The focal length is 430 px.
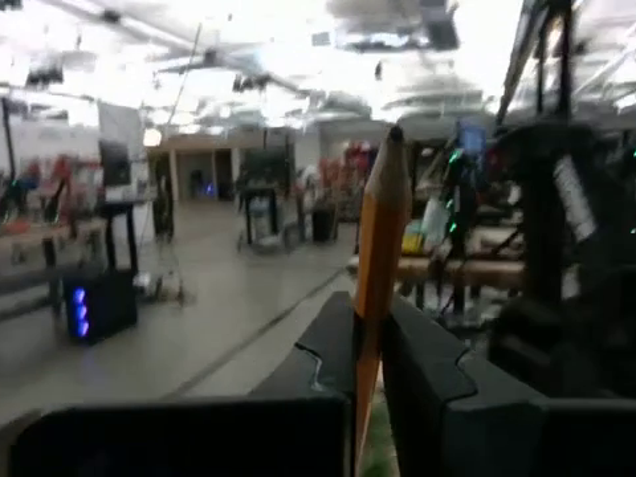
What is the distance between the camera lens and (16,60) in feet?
13.242

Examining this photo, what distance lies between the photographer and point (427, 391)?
0.210 ft

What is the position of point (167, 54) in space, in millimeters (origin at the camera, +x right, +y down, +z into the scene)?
(-1643, -2009, 4784)

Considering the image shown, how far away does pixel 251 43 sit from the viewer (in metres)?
5.021

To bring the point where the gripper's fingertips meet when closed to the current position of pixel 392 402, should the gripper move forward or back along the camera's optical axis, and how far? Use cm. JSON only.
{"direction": "back", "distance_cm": 2.4}

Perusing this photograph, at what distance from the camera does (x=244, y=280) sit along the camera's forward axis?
15.077 ft

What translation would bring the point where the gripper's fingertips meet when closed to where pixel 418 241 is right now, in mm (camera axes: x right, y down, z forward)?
(402, -6, 1666)

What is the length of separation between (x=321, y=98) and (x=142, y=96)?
82.10 inches

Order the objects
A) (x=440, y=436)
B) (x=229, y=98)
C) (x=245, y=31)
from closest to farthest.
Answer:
1. (x=440, y=436)
2. (x=245, y=31)
3. (x=229, y=98)

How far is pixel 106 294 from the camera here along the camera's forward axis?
128.04 inches

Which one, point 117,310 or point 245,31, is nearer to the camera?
point 117,310

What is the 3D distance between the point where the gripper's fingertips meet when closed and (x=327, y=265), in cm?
487.6

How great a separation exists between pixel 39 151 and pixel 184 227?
1937mm

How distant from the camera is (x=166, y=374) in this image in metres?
2.646

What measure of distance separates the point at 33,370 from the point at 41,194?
62.15 inches

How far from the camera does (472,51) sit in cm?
492.0

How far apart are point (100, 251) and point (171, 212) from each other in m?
1.831

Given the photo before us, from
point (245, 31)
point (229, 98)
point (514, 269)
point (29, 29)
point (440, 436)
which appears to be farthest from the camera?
point (229, 98)

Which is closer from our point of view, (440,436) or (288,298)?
(440,436)

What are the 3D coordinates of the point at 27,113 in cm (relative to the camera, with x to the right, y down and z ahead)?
(-257.4, -110.9, 391.7)

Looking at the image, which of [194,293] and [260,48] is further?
[260,48]

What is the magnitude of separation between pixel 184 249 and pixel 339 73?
2.946m

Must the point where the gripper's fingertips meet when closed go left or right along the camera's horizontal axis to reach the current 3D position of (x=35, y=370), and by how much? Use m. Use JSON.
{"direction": "left", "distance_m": 1.804}

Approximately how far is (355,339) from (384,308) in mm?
14

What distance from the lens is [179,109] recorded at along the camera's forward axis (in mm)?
5288

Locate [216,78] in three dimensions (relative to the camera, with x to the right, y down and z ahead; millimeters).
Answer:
(-1236, -1953, 5328)

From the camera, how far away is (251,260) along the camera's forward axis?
5356 millimetres
